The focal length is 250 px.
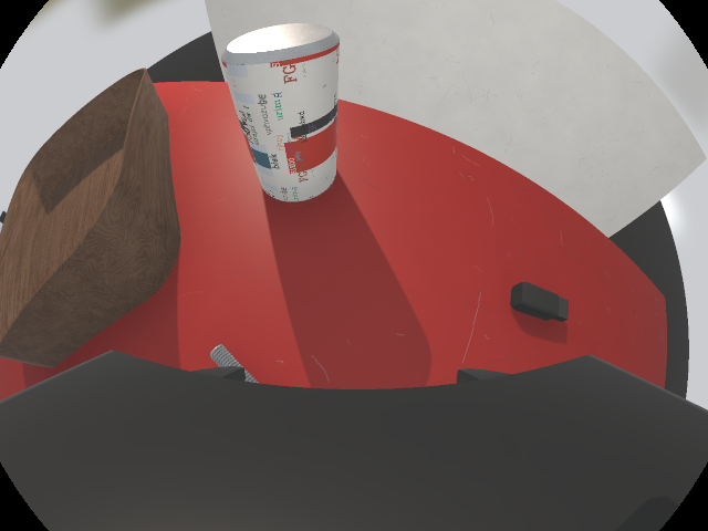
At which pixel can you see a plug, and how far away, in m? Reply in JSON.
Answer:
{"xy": [539, 302], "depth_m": 0.154}

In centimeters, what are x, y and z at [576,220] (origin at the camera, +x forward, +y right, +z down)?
(21.5, 26.7, -5.4)

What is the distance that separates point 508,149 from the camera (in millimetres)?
405

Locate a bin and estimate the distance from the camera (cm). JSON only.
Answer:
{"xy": [114, 243], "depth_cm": 10.3}

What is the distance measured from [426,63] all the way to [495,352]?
17.96 inches

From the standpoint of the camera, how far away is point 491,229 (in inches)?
7.73

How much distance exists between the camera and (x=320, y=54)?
0.090m

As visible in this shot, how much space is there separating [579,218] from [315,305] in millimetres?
316

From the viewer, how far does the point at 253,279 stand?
0.547 ft

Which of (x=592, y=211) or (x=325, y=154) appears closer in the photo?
(x=325, y=154)

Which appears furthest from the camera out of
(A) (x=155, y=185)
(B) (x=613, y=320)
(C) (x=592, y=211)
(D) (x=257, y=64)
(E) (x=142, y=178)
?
(C) (x=592, y=211)

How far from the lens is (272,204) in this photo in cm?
19.1

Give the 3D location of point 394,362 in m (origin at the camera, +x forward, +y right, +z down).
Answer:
(0.152, 0.026, 0.062)

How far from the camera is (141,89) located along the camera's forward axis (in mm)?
145

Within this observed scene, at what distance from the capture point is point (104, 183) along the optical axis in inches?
7.60

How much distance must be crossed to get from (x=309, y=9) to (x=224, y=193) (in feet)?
1.409

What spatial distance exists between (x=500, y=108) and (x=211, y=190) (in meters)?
0.473

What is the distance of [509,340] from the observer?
160 mm

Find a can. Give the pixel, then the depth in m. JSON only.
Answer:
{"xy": [288, 105], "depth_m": 0.109}

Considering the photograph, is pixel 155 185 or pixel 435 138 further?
pixel 435 138
